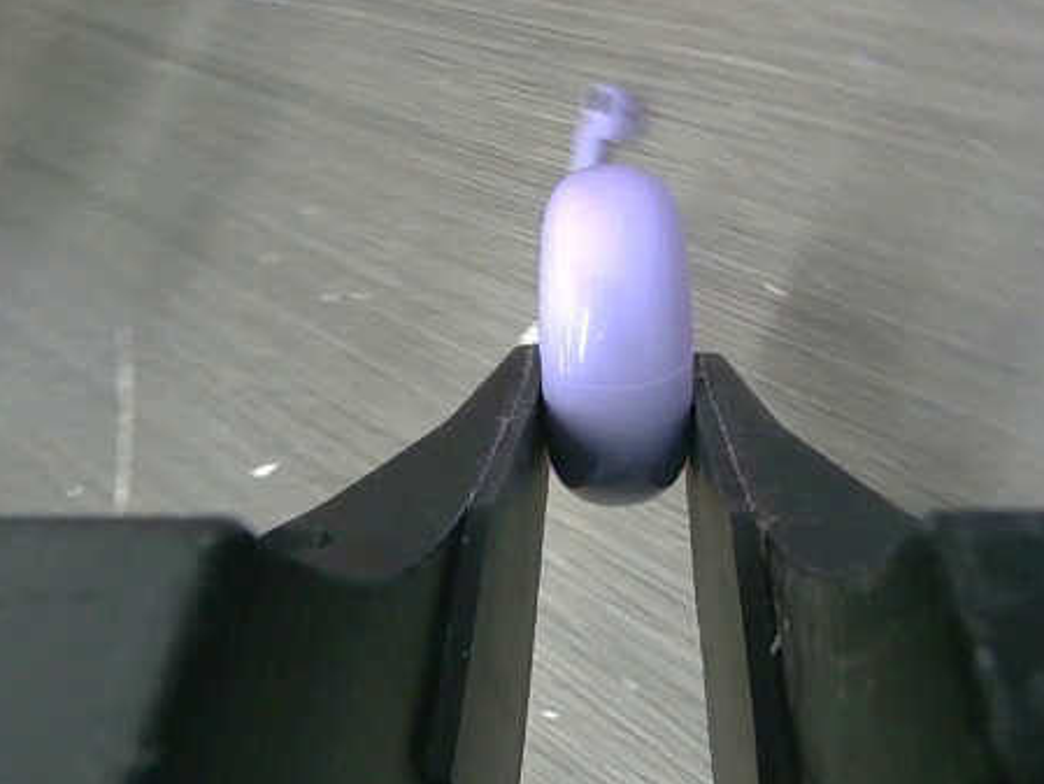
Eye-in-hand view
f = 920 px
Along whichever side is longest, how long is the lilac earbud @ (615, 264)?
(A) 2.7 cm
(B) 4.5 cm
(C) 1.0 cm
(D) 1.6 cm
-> (B)
